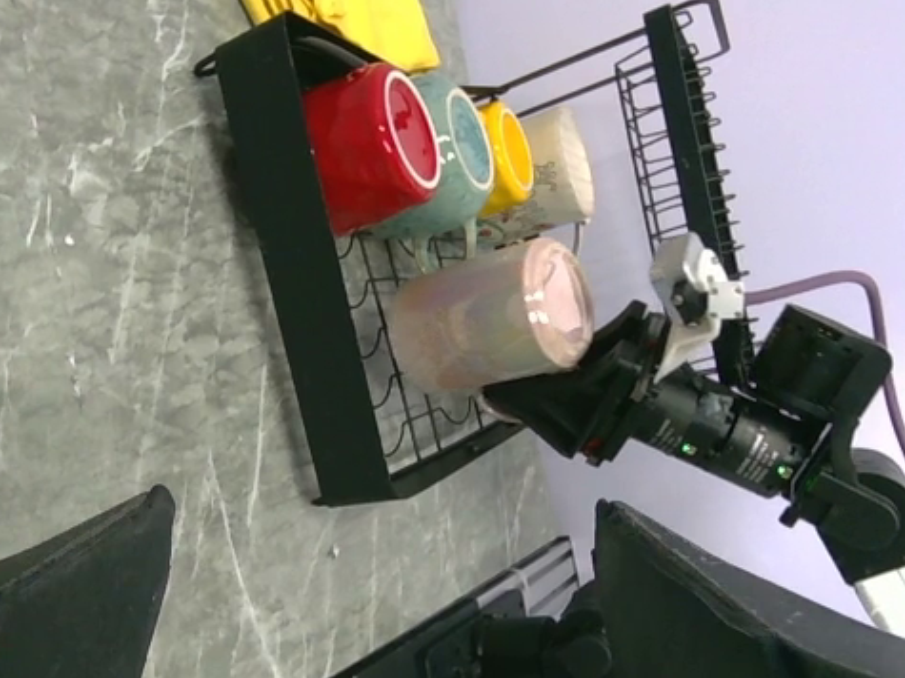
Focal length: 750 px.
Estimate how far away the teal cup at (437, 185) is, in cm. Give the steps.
Physical size ≈ 12.5 cm
Edges: (417, 261), (463, 92)
Size in the image = √((463 - 417)² + (261 - 92)²) = 175 px
Depth = focal length · physical size / size in the image = 750 · 12.5 / 175 = 53.6 cm
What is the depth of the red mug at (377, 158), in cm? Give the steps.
Physical size ≈ 8.0 cm
Edges: (356, 71), (391, 215)
Size in the image = √((391 - 356)² + (215 - 71)²) = 148 px
Depth = focal length · physical size / size in the image = 750 · 8.0 / 148 = 40.5 cm
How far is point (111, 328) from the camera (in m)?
0.36
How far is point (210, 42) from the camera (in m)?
0.47
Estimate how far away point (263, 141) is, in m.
0.41
